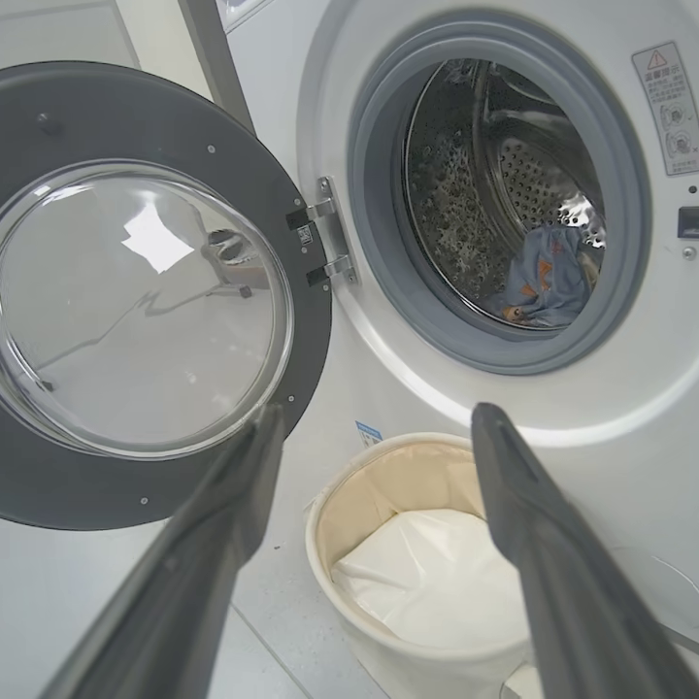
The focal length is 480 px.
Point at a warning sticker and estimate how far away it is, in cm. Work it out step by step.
Pixel: (656, 61)
Endpoints: (654, 47), (691, 172)
Size in pixels = sqrt((691 - 654)^2 + (172 - 47)^2) = 130 px
Real size ≈ 7.9 cm
Distance = focal length * real size / size in pixels = 480 * 7.9 / 130 = 29.2 cm
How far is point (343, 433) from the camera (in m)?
1.012
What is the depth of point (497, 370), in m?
0.523
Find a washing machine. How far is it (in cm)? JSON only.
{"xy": [449, 270], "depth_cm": 61.9}
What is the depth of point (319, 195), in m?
0.586
